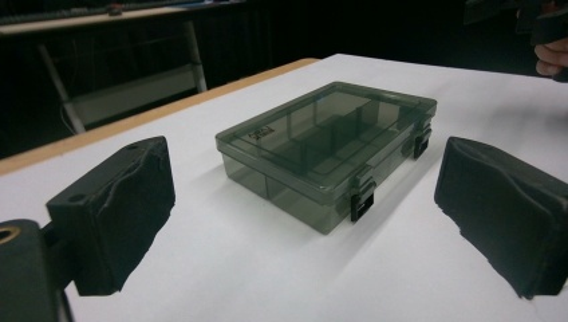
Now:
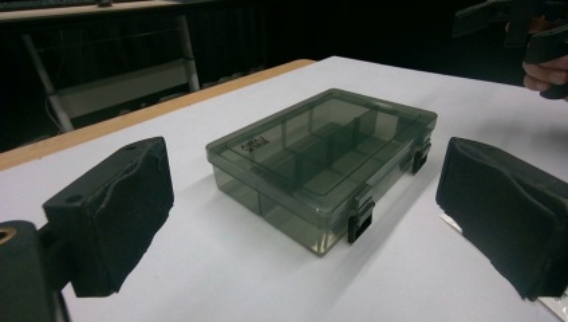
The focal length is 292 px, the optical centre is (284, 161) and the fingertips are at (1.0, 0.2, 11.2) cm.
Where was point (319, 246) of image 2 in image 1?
[323, 224]
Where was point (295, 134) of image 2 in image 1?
[300, 126]
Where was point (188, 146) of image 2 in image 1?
[197, 141]
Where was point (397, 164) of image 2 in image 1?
[398, 147]
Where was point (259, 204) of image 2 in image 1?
[266, 189]
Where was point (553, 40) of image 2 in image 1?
[557, 22]
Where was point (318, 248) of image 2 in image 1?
[322, 226]
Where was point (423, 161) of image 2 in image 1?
[425, 147]
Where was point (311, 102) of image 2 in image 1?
[315, 95]
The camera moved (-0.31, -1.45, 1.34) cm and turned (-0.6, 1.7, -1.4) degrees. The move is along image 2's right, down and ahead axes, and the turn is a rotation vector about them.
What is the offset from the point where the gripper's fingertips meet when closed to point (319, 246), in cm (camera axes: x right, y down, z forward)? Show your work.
In image 1: (323, 224)
Lens distortion: small
With the camera's turn undone = (323, 224) rotated by (0.6, -1.7, 1.4) degrees = (313, 221)
Parallax in y = 221 - 246 = -25 px
Pixels from centre = 221 - 161 = 60 px
Depth = (focal length * move down - pixels from centre * move ahead) / parallax = (292 * (-1.45) - 60 * 1.34) / (-25) = (-423.4 - 80.4) / (-25) = -503.8 / (-25) = 20.2 cm
Right of the camera = (x - centre x) * depth / focal length = (319 - 284) * 20.2 / 292 = 2.4 cm
Down from the camera = (y - centre y) * depth / focal length = (246 - 161) * 20.2 / 292 = 5.9 cm
Offset = (right, down, depth) - fingertips = (2.4, 5.9, 20.2) - (1.0, 0.2, 11.2) = (1.4, 5.7, 9.0) cm
If I closed now, would that point be between the fingertips? no
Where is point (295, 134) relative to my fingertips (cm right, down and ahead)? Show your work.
In image 1: (300, 126)
Lens distortion: small
With the camera's turn undone = (300, 126) rotated by (0.6, -1.7, 1.4) degrees = (292, 123)
Parallax in y = 123 - 134 = -11 px
Pixels from centre = 123 - 161 = -38 px
Depth = (focal length * move down - pixels from centre * move ahead) / parallax = (292 * (-1.45) - (-38) * 1.34) / (-11) = (-423.4 - (-50.92)) / (-11) = -372.48 / (-11) = 33.9 cm
Right of the camera = (x - centre x) * depth / focal length = (295 - 284) * 33.9 / 292 = 1.3 cm
Down from the camera = (y - centre y) * depth / focal length = (134 - 161) * 33.9 / 292 = -3.1 cm
Offset = (right, down, depth) - fingertips = (1.3, -3.1, 33.9) - (1.0, 0.2, 11.2) = (0.3, -3.3, 22.7) cm
If I closed now, would that point be between the fingertips? no
